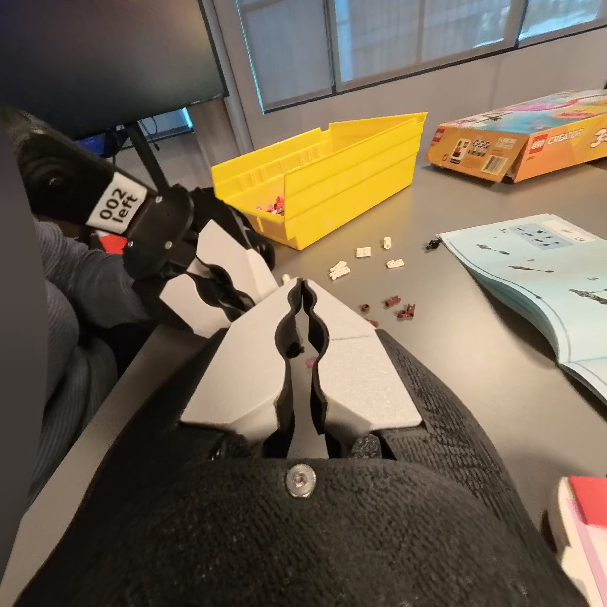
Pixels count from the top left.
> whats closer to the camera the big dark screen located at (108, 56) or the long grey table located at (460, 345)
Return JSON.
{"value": "long grey table"}
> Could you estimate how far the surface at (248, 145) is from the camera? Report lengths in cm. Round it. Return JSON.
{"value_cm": 250}
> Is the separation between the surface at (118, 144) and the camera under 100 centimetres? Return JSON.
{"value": false}
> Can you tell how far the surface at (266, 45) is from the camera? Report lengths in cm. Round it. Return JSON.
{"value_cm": 226}
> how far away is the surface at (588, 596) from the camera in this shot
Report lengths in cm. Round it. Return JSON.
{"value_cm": 8}
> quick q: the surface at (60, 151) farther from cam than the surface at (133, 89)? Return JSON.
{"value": false}
